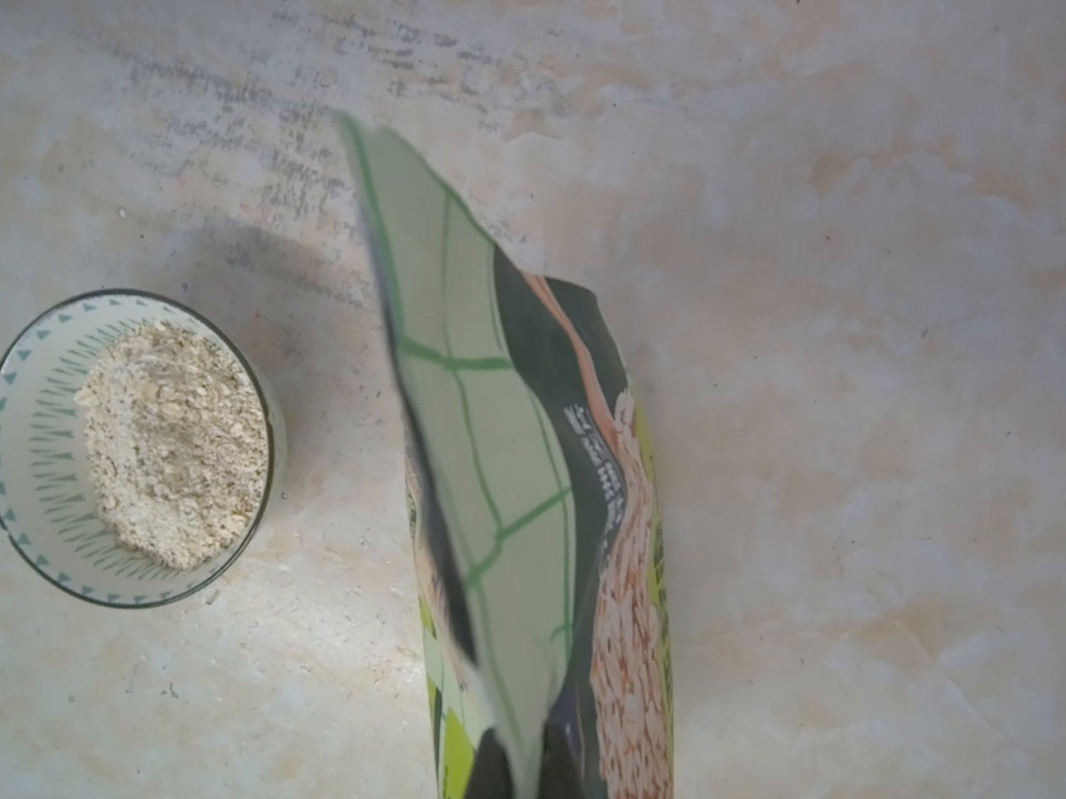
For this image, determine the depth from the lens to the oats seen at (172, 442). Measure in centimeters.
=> 22.9 centimeters
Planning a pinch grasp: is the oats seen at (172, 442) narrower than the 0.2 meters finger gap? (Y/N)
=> Y
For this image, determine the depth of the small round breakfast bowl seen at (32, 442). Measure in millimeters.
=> 224 millimeters
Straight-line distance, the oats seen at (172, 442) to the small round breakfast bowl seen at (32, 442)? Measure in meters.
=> 0.053 meters
